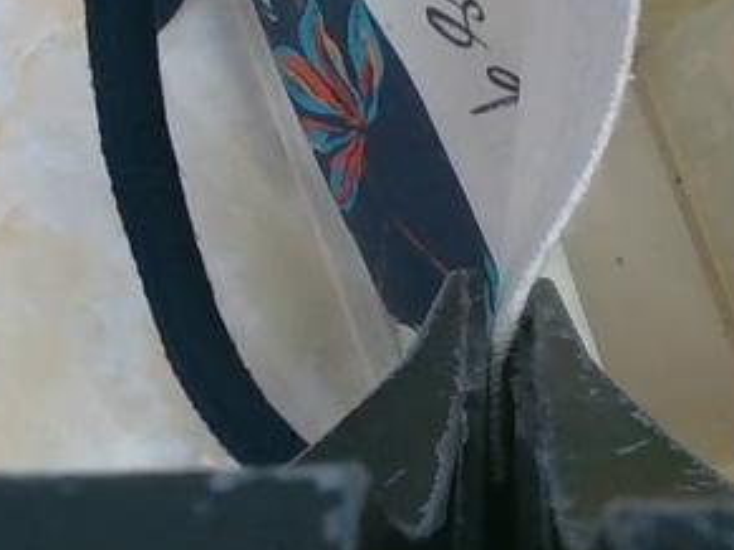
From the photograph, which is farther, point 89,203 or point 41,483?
point 89,203

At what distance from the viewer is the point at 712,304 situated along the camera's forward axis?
352mm

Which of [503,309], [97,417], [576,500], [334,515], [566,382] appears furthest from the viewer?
[97,417]

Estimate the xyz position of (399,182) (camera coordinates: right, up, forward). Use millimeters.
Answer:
(6, 17, 182)

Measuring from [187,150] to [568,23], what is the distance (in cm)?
23.4

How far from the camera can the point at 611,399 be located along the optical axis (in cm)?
10.2

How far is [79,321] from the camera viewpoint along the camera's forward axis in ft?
1.091

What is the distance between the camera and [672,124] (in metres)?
0.347

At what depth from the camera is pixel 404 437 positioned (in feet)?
0.306

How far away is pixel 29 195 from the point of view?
0.333 m

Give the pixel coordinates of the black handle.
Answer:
(139, 1)

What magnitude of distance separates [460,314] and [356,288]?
0.678ft

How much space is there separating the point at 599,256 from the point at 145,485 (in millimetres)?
324

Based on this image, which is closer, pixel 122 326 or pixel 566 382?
pixel 566 382

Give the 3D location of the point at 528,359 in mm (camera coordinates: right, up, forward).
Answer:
(19, -10, 115)

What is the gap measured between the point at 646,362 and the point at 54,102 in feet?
0.726

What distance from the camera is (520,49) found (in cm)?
13.5

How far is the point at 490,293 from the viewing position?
137 millimetres
